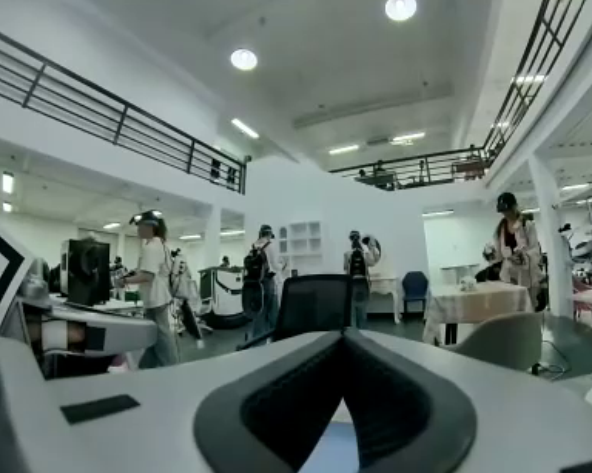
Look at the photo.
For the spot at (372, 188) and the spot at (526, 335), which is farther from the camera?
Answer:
spot at (372, 188)
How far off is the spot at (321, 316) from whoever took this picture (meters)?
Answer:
1.33
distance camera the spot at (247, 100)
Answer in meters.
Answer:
5.77
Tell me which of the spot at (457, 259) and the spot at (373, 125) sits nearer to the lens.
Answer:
spot at (457, 259)
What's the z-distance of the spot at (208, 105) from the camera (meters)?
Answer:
5.05
